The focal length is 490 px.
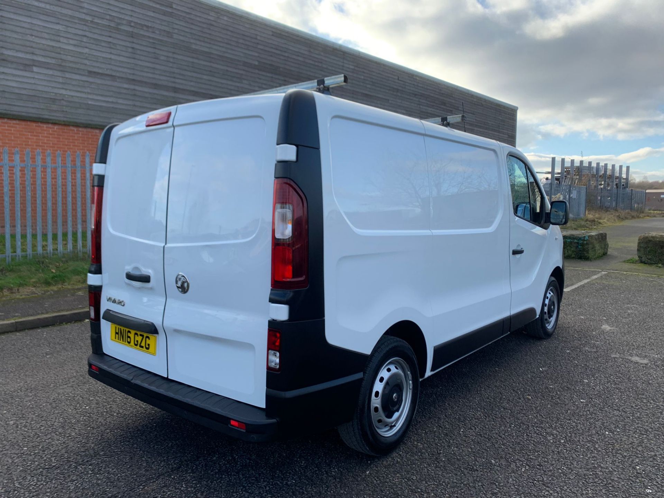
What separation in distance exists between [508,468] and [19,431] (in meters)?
2.99

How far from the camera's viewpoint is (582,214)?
89.9 ft

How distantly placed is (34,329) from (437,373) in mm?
4397

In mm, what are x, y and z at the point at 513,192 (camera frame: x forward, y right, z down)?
(4293, 1572, -488)

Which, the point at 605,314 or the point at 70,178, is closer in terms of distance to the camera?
the point at 605,314

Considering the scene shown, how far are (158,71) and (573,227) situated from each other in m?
17.0

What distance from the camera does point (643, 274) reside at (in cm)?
984

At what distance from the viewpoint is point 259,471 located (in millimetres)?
2709

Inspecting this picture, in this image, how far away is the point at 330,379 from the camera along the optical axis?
2.49 meters

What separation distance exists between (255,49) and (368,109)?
14.3 m

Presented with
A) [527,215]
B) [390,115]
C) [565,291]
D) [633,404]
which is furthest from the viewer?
[565,291]

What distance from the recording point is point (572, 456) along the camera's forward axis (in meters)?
2.91

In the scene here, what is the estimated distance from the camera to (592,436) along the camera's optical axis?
10.3ft

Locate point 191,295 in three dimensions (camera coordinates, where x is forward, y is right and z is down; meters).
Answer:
(2.63, -0.75, 0.25)

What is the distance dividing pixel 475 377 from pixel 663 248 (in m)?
9.02

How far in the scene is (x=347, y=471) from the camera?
2.74m

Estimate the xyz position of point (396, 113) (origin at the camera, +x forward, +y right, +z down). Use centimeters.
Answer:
(296, 38, -81)

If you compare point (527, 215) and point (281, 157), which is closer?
point (281, 157)

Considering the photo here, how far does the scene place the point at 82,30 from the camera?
1222 centimetres

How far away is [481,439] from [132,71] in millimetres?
13264

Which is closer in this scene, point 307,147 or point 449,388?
point 307,147

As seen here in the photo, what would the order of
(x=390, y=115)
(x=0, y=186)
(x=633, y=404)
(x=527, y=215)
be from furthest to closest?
1. (x=0, y=186)
2. (x=527, y=215)
3. (x=633, y=404)
4. (x=390, y=115)

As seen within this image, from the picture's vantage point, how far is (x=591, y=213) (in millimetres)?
29125
